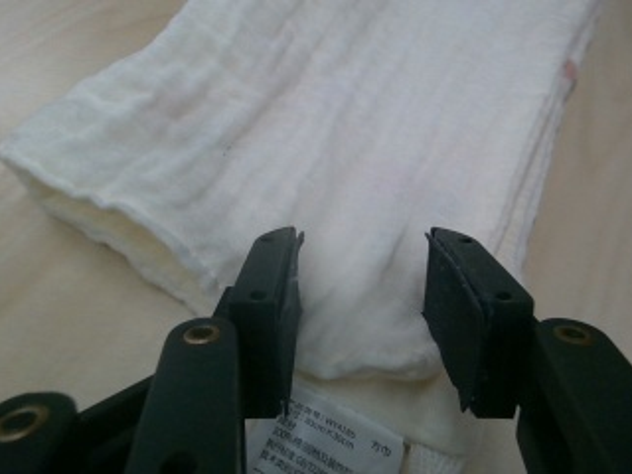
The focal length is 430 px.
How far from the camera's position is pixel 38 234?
0.119 metres

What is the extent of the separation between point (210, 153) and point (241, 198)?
0.055ft

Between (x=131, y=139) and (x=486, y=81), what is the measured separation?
116mm

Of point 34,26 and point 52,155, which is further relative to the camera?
point 34,26

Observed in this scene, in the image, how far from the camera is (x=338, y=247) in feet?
0.325

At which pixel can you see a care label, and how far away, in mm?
(322, 439), 80 mm

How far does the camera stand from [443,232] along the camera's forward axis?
0.304 ft

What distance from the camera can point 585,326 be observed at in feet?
0.223

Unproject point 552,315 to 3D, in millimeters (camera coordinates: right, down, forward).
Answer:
(61, 20, 110)

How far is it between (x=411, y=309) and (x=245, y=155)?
2.26 inches

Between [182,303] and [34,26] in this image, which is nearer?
[182,303]

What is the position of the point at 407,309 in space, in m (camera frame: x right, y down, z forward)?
(0.020, 0.016, 0.093)

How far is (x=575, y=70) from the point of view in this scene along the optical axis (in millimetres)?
163

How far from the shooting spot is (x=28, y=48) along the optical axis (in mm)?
156

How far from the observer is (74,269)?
4.49 inches

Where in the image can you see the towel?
(318, 127)

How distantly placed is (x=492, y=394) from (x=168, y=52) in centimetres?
11.9

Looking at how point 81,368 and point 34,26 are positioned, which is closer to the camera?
point 81,368

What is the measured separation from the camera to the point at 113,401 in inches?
2.39
